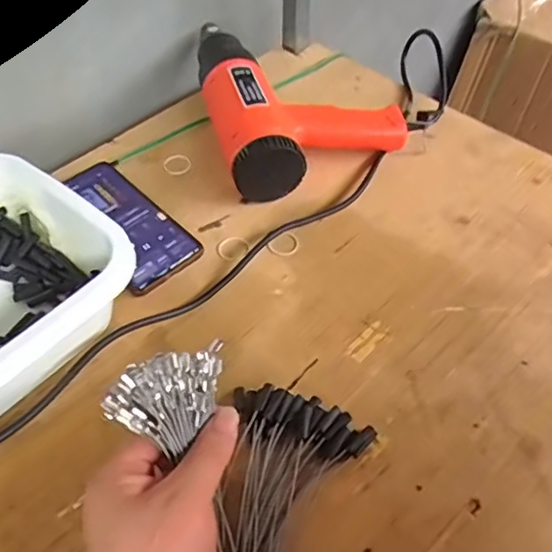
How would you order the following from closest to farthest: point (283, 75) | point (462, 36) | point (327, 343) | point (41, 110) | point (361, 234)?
point (327, 343)
point (361, 234)
point (41, 110)
point (283, 75)
point (462, 36)

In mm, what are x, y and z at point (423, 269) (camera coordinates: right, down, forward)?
(133, -6, 519)

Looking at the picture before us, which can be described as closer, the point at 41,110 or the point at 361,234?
the point at 361,234

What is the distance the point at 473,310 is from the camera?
486 millimetres

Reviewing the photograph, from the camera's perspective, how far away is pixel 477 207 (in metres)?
0.570

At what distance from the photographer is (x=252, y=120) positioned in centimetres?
55.1

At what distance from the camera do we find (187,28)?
0.729m

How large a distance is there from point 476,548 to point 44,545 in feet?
0.920

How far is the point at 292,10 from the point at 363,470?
57.3cm

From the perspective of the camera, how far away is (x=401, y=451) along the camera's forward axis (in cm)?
41.4

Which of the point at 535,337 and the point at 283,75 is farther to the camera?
the point at 283,75

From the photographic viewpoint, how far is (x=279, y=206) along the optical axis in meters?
0.574

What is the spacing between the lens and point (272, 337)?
0.474m

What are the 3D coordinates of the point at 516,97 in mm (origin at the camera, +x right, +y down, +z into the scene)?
(556, -412, 1334)

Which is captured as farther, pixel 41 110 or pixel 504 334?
pixel 41 110

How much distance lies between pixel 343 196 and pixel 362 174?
3.3 cm

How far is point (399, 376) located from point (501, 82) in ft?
3.678

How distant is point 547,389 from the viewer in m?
0.440

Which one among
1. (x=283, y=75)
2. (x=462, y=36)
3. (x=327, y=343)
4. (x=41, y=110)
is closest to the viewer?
(x=327, y=343)

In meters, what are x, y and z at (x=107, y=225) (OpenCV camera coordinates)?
(-0.128, -0.038, 0.436)

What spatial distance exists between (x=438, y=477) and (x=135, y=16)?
0.595 meters

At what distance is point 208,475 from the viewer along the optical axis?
0.320 m

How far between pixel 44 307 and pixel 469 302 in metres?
0.354
